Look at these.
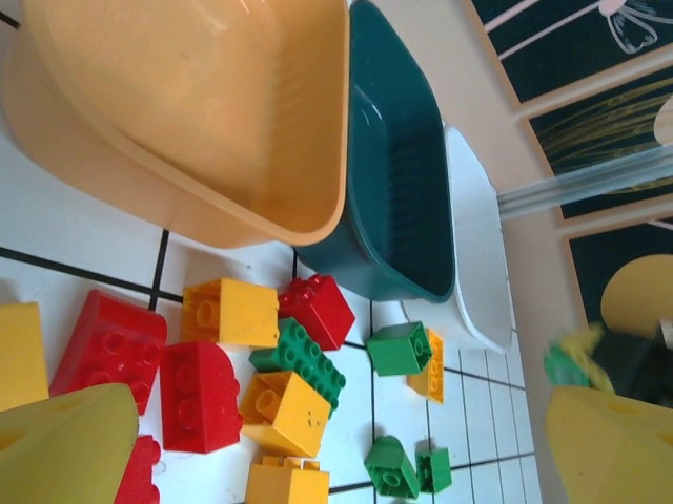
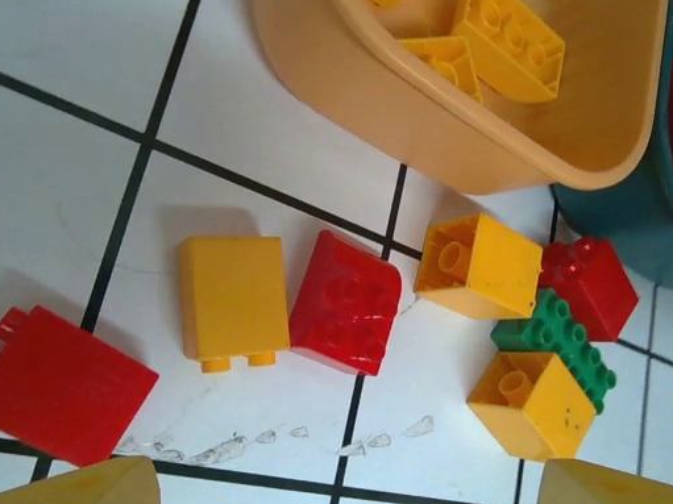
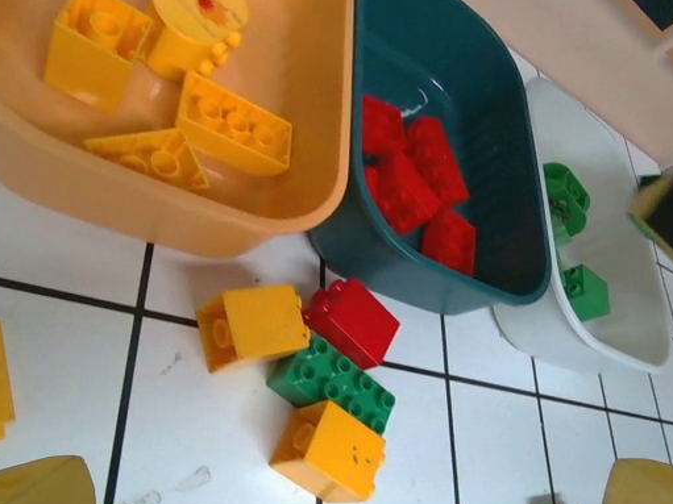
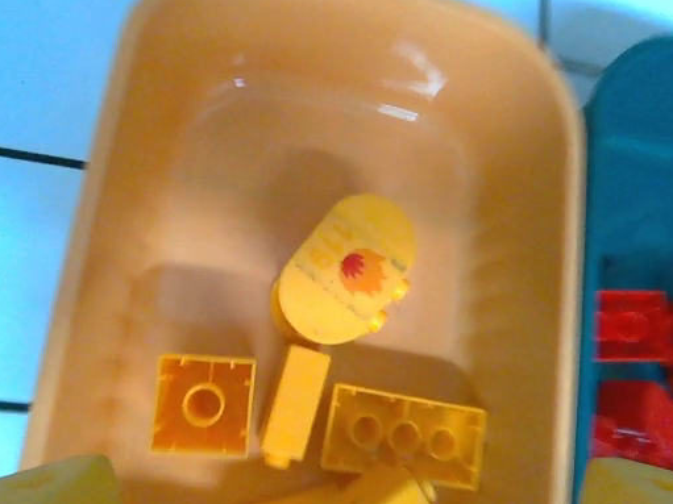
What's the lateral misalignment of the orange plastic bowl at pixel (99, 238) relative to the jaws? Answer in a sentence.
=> My estimate is 7.5 centimeters left.
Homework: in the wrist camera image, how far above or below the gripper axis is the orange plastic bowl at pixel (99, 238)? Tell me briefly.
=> 1.7 centimeters up relative to the gripper axis.
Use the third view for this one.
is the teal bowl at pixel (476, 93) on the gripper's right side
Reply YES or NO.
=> YES
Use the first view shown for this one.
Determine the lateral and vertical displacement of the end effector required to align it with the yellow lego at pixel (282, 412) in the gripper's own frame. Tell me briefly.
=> About 2.9 centimeters left and 9.6 centimeters down.
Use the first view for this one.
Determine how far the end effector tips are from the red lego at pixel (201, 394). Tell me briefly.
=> About 10.6 centimeters straight-line.
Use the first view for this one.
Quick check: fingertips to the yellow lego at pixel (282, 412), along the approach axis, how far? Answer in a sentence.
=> The yellow lego at pixel (282, 412) is 8.6 centimeters ahead.
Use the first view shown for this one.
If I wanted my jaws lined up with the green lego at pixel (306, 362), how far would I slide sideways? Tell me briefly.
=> 1.9 centimeters left, approximately.
